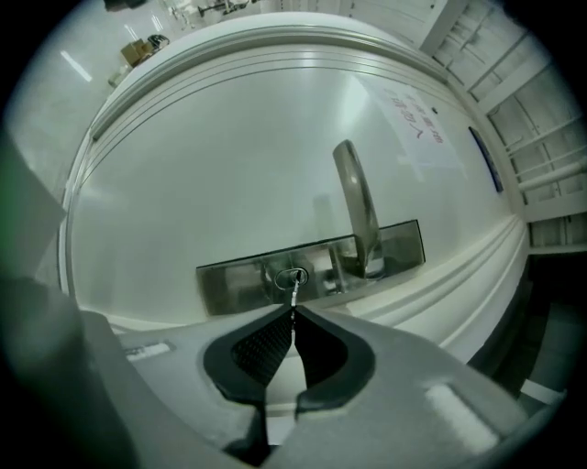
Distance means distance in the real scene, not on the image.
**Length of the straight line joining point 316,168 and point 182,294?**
26.2 cm

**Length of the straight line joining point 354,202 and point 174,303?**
26.9 cm

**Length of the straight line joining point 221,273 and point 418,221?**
29.4 cm

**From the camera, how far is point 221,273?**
15.7 cm

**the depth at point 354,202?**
11.8 cm

